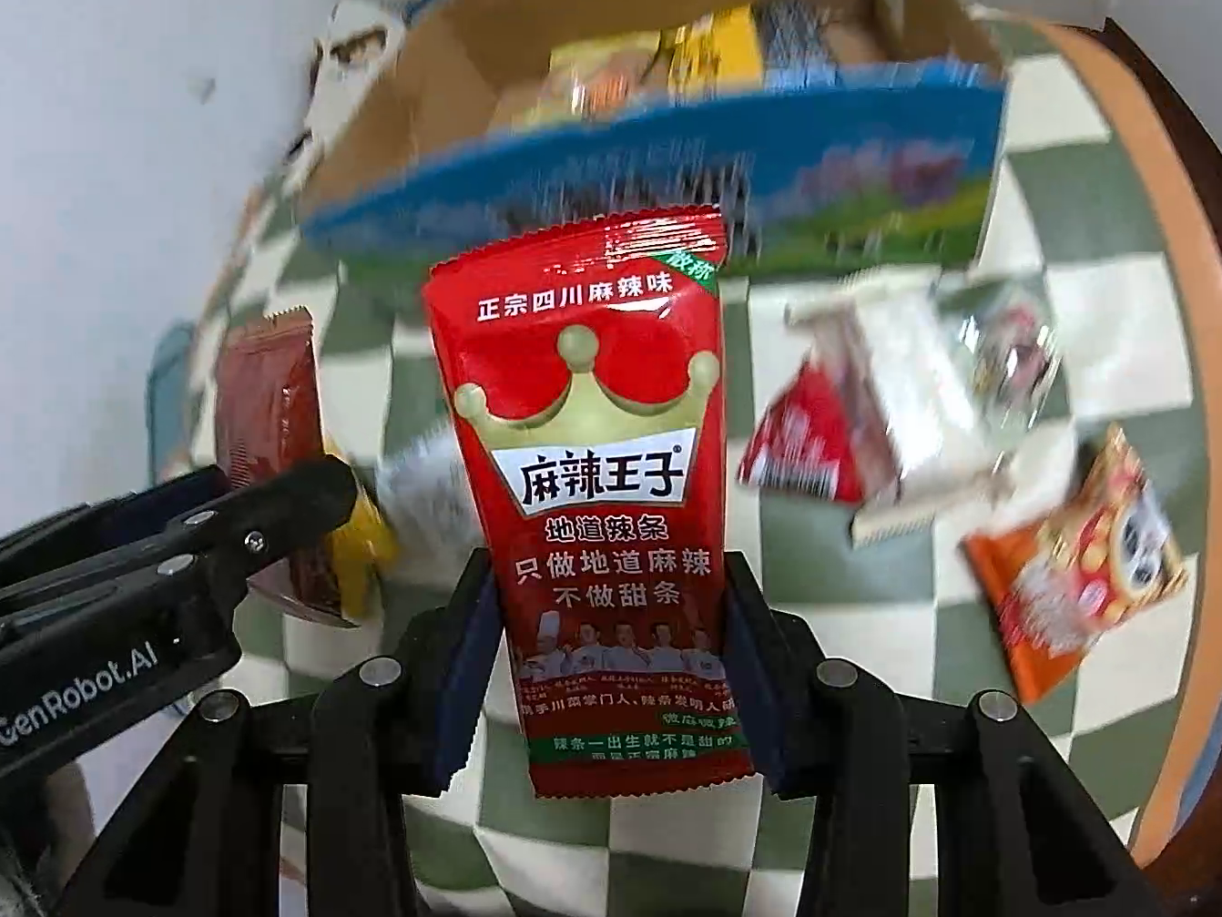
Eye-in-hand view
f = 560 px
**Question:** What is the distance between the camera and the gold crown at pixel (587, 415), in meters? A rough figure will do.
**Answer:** approximately 0.09 m

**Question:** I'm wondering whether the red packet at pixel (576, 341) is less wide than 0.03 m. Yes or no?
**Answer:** no

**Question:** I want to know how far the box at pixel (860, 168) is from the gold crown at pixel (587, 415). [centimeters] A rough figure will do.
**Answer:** approximately 19 cm

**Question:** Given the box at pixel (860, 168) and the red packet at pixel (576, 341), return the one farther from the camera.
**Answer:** the box

